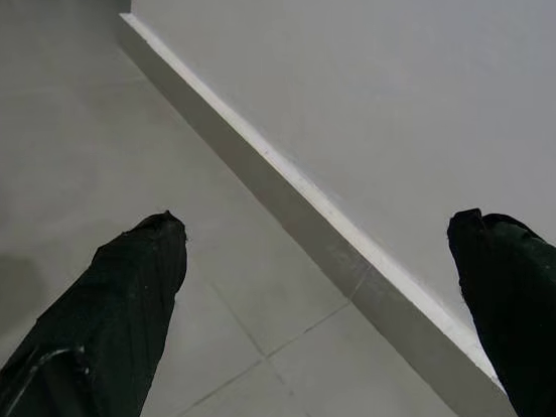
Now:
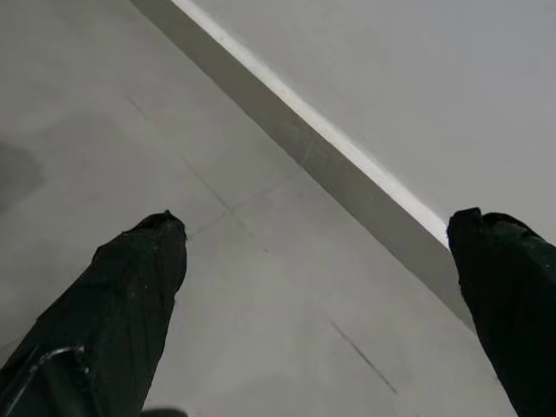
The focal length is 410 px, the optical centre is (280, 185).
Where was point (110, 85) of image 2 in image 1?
[140, 194]
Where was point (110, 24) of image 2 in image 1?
[150, 131]
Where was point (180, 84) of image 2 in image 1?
[216, 196]
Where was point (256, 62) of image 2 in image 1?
[301, 178]
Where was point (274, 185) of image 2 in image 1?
[316, 325]
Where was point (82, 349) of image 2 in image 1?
on the gripper
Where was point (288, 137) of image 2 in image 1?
[334, 264]
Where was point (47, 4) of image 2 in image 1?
[91, 110]
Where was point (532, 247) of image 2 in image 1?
on the gripper
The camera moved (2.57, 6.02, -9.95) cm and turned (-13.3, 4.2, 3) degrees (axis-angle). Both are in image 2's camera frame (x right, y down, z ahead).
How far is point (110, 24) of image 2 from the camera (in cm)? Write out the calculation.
In image 1: (150, 131)
Lens distortion: small
Without the rotation = (150, 131) rotated by (13.3, -4.2, -3) degrees = (101, 35)
Parallax in y = 35 - 24 = 11 px
Pixels from centre = 35 - 185 = -150 px
Depth = (focal length · move down - pixels from centre · move ahead) / parallax = (410 · 6.02 - (-150) · (-9.95)) / 11 = (2468.2 - 1492.5) / 11 = 975.7 / 11 = 88.7 cm
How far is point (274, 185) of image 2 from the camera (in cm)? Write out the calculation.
In image 1: (316, 325)
Lens distortion: small
Without the rotation = (316, 325) rotated by (13.3, -4.2, -3) degrees = (289, 223)
Parallax in y = 223 - 185 = 38 px
Pixels from centre = 223 - 185 = 38 px
Depth = (focal length · move down - pixels from centre · move ahead) / parallax = (410 · 6.02 - 38 · (-9.95)) / 38 = (2468.2 - (-378.1)) / 38 = 2846.3 / 38 = 74.9 cm
